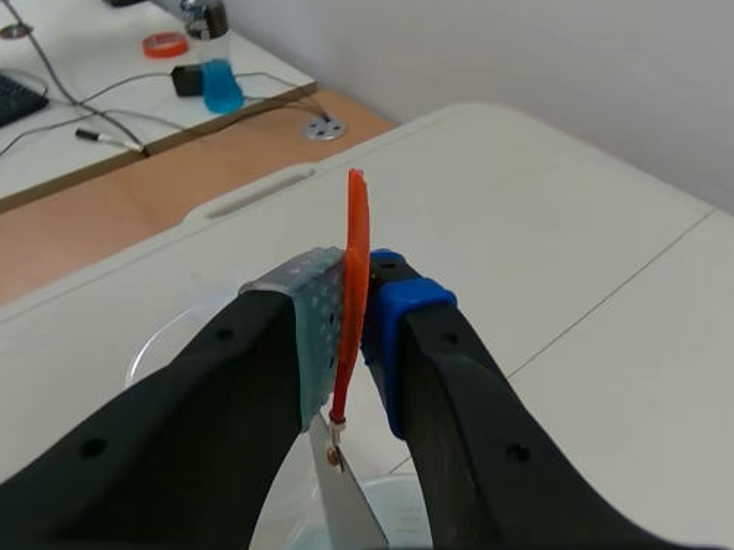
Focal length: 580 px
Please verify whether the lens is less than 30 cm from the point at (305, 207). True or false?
False.
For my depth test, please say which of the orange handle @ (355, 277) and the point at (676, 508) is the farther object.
I'd go with the point at (676, 508).
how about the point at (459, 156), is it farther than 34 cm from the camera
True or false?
True.
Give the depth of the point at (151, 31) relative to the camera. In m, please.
Somewhere near 1.308 m.
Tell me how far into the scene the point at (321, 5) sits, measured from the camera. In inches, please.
It's roughly 39.2 in from the lens.
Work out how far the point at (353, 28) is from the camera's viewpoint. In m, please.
0.962 m from the camera.
